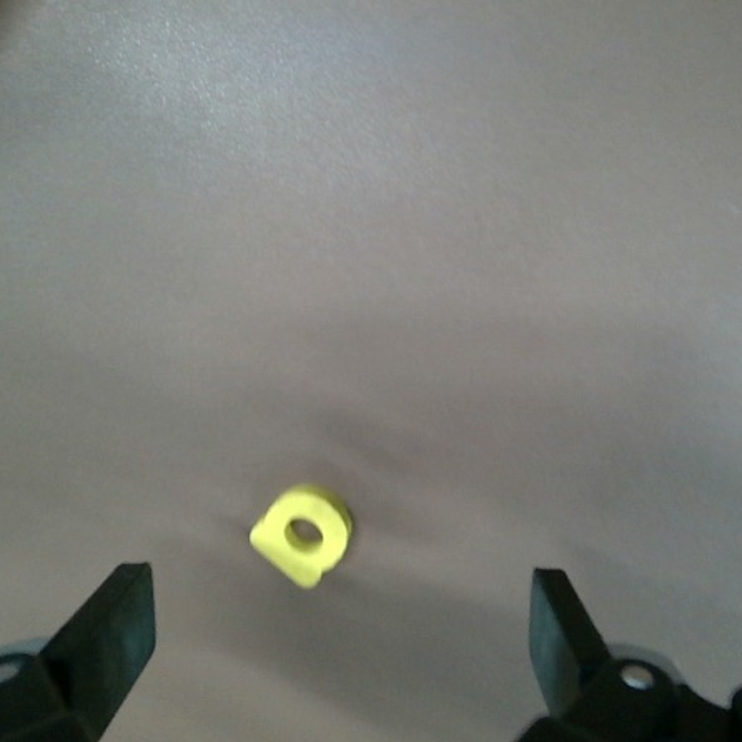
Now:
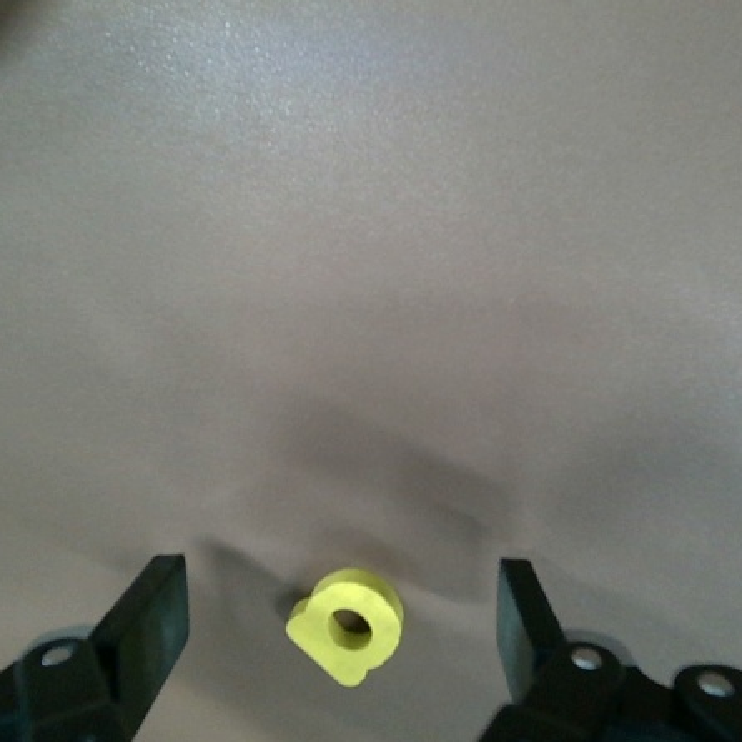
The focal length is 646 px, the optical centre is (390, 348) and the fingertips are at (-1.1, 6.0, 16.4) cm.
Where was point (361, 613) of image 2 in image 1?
[313, 520]
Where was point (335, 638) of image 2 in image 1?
[291, 544]
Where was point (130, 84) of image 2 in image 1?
[90, 79]
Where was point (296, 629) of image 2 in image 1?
[258, 539]
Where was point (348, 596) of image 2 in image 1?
[301, 506]
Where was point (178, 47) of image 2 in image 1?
[128, 46]
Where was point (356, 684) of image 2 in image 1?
[313, 586]
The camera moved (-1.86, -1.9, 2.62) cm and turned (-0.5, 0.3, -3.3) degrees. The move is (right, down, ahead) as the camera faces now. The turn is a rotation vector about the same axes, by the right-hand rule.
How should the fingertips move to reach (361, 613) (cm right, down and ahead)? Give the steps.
Match in image 1: (313, 520)
Lens distortion: small
Corrected for the turn = (313, 520) rotated by (0.5, -0.3, 3.3) degrees = (300, 509)
Shift in y = 509 - 613 = -104 px
Pixels from centre = 509 - 348 = 161 px
Depth = (focal length * move down - pixels from centre * move ahead) / shift = (646 * (-1.9) - 161 * 2.62) / (-104) = (-1227.4 - 421.82) / (-104) = -1649.22 / (-104) = 15.9 cm
Right of the camera = (x - centre x) * depth / focal length = (361 - 390) * 15.9 / 646 = -0.7 cm
Down from the camera = (y - centre y) * depth / focal length = (613 - 348) * 15.9 / 646 = 6.5 cm
Offset = (right, down, depth) - fingertips = (-0.7, 6.5, 15.9) - (-1.1, 6.0, 16.4) = (0.4, 0.5, -0.5) cm
Would the fingertips close on that exact spot? yes
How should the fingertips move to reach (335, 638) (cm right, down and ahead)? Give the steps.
Match in image 1: (291, 544)
Lens distortion: small
Corrected for the turn = (291, 544) rotated by (0.5, -0.3, 3.3) degrees = (277, 532)
Shift in y = 532 - 638 = -106 px
Pixels from centre = 532 - 348 = 184 px
Depth = (focal length * move down - pixels from centre * move ahead) / shift = (646 * (-1.9) - 184 * 2.62) / (-106) = (-1227.4 - 482.08) / (-106) = -1709.48 / (-106) = 16.1 cm
Right of the camera = (x - centre x) * depth / focal length = (335 - 390) * 16.1 / 646 = -1.4 cm
Down from the camera = (y - centre y) * depth / focal length = (638 - 348) * 16.1 / 646 = 7.2 cm
Offset = (right, down, depth) - fingertips = (-1.4, 7.2, 16.1) - (-1.1, 6.0, 16.4) = (-0.3, 1.2, -0.3) cm
Would the fingertips close on that exact spot? maybe
